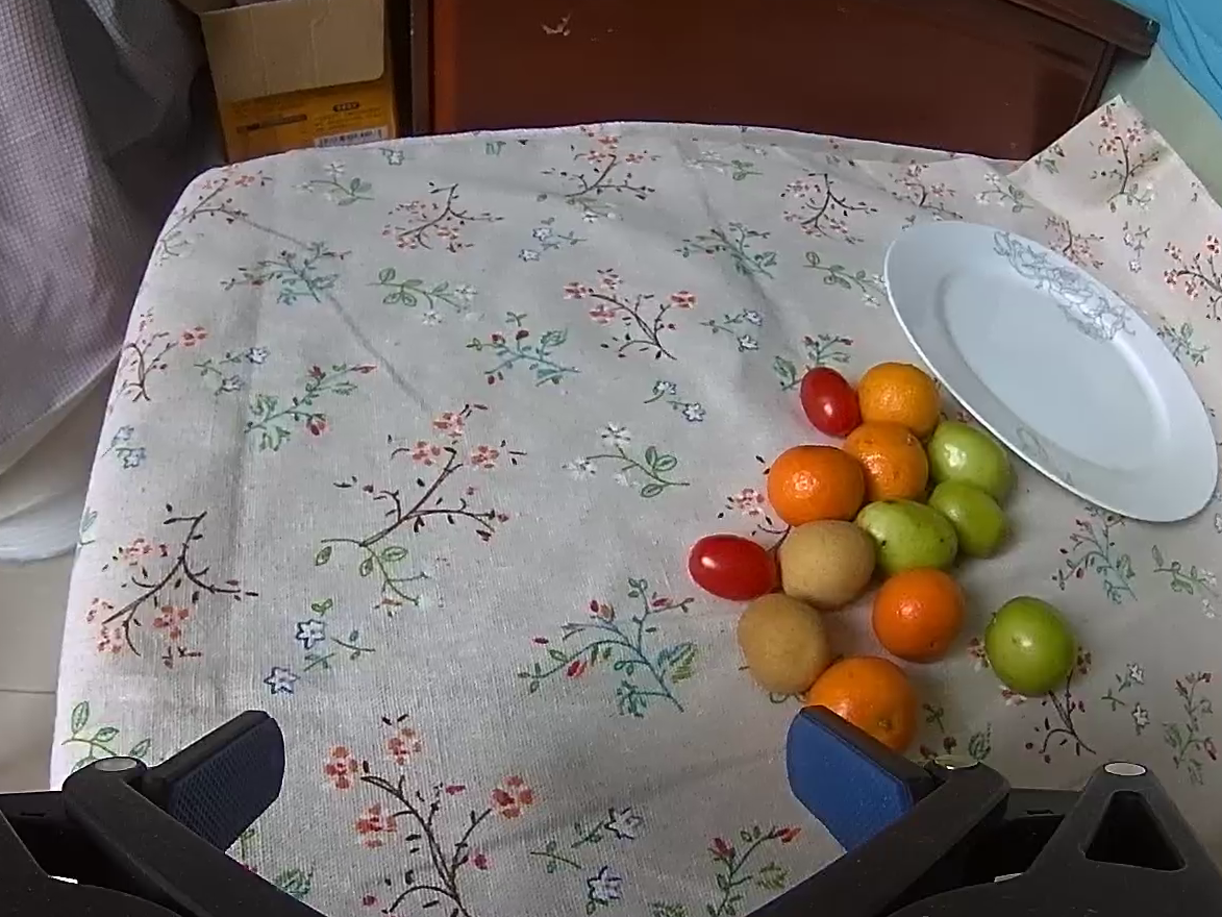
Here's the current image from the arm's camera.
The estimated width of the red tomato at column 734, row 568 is 1.9 cm.
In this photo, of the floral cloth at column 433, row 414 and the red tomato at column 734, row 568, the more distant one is the floral cloth.
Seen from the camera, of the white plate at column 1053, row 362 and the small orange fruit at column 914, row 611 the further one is the white plate.
